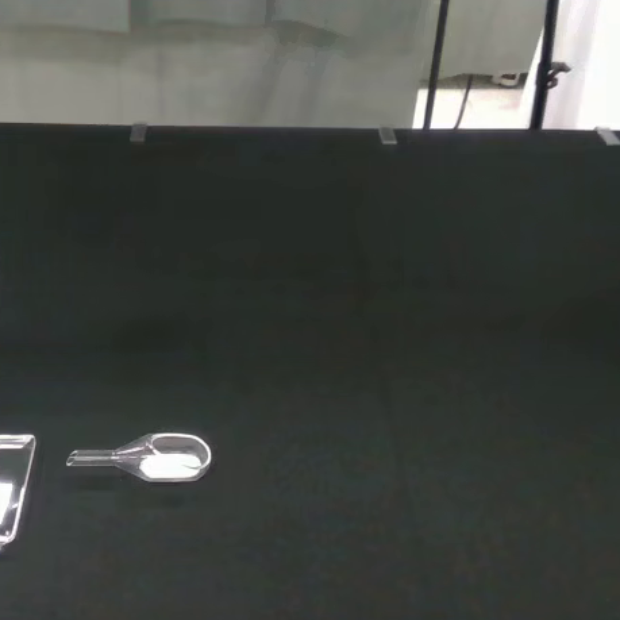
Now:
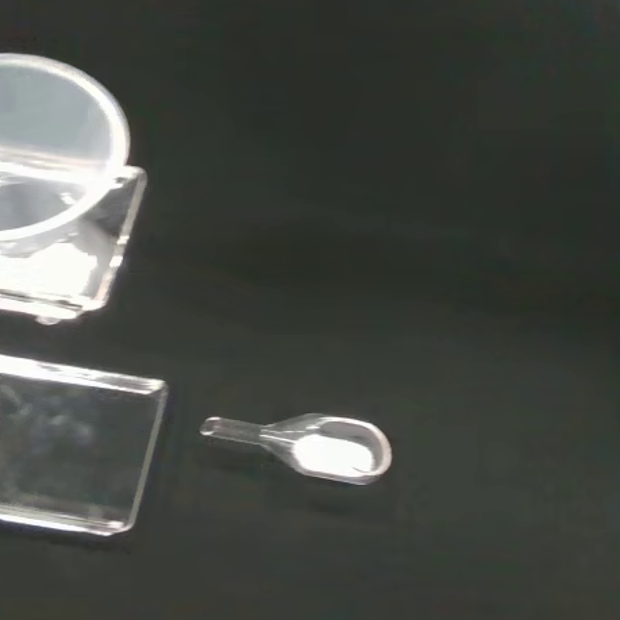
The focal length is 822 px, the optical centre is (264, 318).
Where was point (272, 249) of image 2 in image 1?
[113, 333]
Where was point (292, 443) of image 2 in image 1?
[137, 459]
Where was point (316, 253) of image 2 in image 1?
[148, 331]
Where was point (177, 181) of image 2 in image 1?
[34, 295]
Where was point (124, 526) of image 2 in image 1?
[8, 538]
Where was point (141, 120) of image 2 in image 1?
[1, 256]
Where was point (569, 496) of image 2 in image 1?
[347, 467]
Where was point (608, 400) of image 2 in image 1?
[372, 400]
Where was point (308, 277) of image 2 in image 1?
[143, 348]
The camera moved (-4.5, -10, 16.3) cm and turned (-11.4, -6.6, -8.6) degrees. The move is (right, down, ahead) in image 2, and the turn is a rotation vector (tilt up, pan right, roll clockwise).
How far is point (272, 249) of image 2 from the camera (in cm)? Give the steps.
Match in image 1: (113, 333)
Lens distortion: small
With the camera's turn undone = (113, 333) rotated by (11.4, 6.6, 8.6) degrees = (219, 153)
Disparity in y = 153 − 249 = -96 px
Pixels from centre = 153 − 318 = -165 px
Depth = (focal length × move down − pixels from centre × move ahead) / disparity = (822 × (-10) − (-165) × 16.3) / (-96) = (-8220 − (-2689.5)) / (-96) = -5530.5 / (-96) = 57.6 cm
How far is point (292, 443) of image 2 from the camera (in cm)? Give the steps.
Match in image 1: (137, 459)
Lens distortion: small
With the camera's turn undone = (137, 459) rotated by (11.4, 6.6, 8.6) degrees = (227, 281)
Disparity in y = 281 − 443 = -162 px
Pixels from centre = 281 − 318 = -37 px
Depth = (focal length × move down − pixels from centre × move ahead) / disparity = (822 × (-10) − (-37) × 16.3) / (-162) = (-8220 − (-603.1)) / (-162) = -7616.9 / (-162) = 47.0 cm
